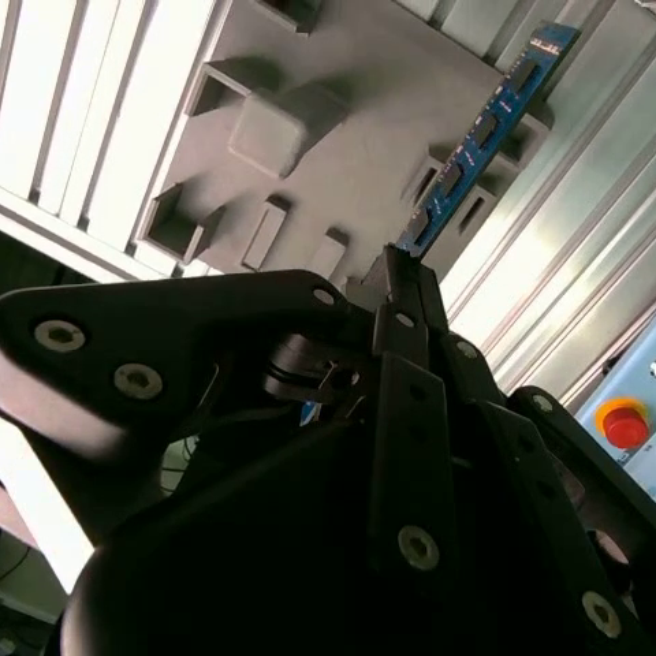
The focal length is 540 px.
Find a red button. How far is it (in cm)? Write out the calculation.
Pixel: (626, 429)
Edge pixels: (607, 437), (644, 419)
Size in the image = sqrt((644 - 607)^2 + (437 - 419)^2) = 41 px
True size: about 2.8 cm
Depth = focal length * true size / size in the image = 540 * 2.8 / 41 = 36.9 cm
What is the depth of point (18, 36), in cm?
35.1
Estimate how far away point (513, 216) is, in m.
0.372
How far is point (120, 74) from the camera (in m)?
0.356
